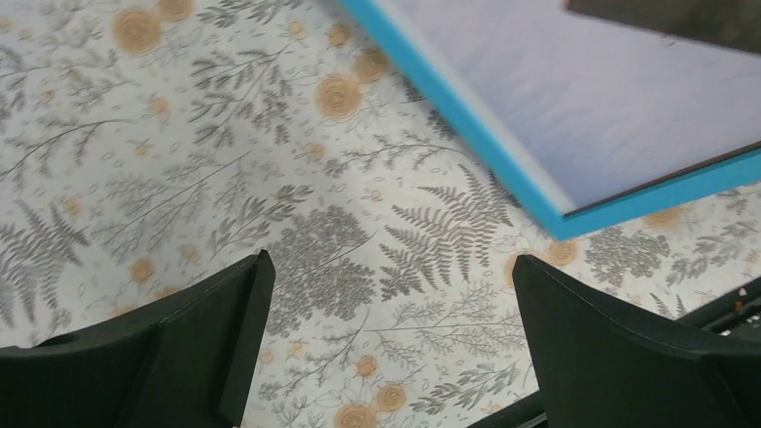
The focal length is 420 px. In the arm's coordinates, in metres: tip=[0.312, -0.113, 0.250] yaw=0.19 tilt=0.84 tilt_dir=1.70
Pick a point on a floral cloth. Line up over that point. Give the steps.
Floral cloth: pixel (212, 131)
Going straight down, the gripper lands at: (377, 216)
Gap right in the picture: about -0.146 m
Gap up in the picture: about 0.076 m
Picture right, in the arm's axes = (cos(yaw), sin(yaw)) = (cos(0.19), sin(0.19)) = (0.982, 0.189)
Picture up, in the arm's axes = (-sin(yaw), cos(yaw)) = (-0.189, 0.982)
Move = gap right * picture right + gap up * picture up = -0.146 * (0.982, 0.189) + 0.076 * (-0.189, 0.982) = (-0.158, 0.047) m
New position = tip + move = (0.312, -0.113) + (-0.158, 0.047) = (0.154, -0.066) m
Length of the move = sqrt((-0.158)^2 + 0.047^2) = 0.165 m
Lined up before moving (within 0.02 m)? 0.165 >= 0.02, so no
